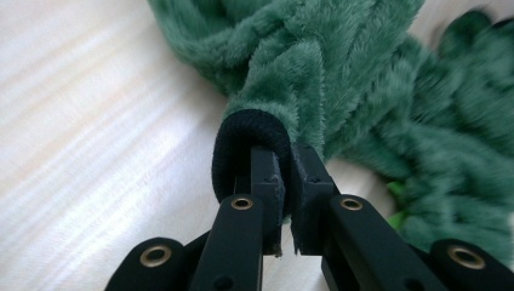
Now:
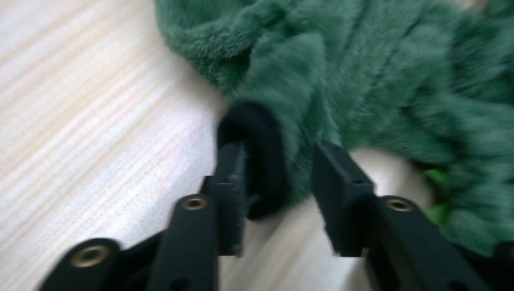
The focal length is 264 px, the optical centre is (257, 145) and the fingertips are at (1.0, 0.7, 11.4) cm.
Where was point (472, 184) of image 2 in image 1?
[422, 195]
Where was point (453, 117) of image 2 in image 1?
[411, 138]
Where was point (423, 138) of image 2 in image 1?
[386, 156]
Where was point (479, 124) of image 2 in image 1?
[429, 145]
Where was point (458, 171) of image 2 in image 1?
[412, 184]
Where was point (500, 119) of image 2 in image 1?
[445, 142]
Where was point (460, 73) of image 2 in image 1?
[418, 103]
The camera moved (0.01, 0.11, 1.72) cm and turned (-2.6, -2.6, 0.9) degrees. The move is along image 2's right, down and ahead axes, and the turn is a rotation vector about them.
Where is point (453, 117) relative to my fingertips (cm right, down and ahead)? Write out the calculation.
Same point in image 1: (411, 138)
Lens distortion: small
Corrected for the turn = (411, 138) rotated by (2.6, 2.6, -0.9) degrees = (428, 123)
Disparity in x = 428 - 453 = -25 px
Pixels from centre = 428 - 257 = 171 px
Depth = (focal length * move right - pixels from centre * move ahead) / disparity = (264 * 0.01 - 171 * 1.72) / (-25) = (2.64 - 294.12) / (-25) = -291.48 / (-25) = 11.7 cm
Right of the camera = (x - centre x) * depth / focal length = (453 - 257) * 11.7 / 264 = 8.7 cm
Down from the camera = (y - centre y) * depth / focal length = (117 - 145) * 11.7 / 264 = -1.2 cm
From the fingertips = (right, down, depth) - fingertips = (8.7, -1.2, 11.7) - (1.0, 0.7, 11.4) = (7.7, -1.9, 0.3) cm
Would the fingertips close on that exact spot? no
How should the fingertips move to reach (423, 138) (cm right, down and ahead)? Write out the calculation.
Same point in image 1: (386, 156)
Lens distortion: small
Corrected for the turn = (386, 156) rotated by (2.6, 2.6, -0.9) degrees = (401, 142)
Disparity in x = 401 - 423 = -22 px
Pixels from centre = 401 - 257 = 144 px
Depth = (focal length * move right - pixels from centre * move ahead) / disparity = (264 * 0.01 - 144 * 1.72) / (-22) = (2.64 - 247.68) / (-22) = -245.04 / (-22) = 11.1 cm
Right of the camera = (x - centre x) * depth / focal length = (423 - 257) * 11.1 / 264 = 7.0 cm
Down from the camera = (y - centre y) * depth / focal length = (138 - 145) * 11.1 / 264 = -0.3 cm
From the fingertips = (right, down, depth) - fingertips = (7.0, -0.3, 11.1) - (1.0, 0.7, 11.4) = (6.0, -1.0, -0.3) cm
Would the fingertips close on that exact spot? no
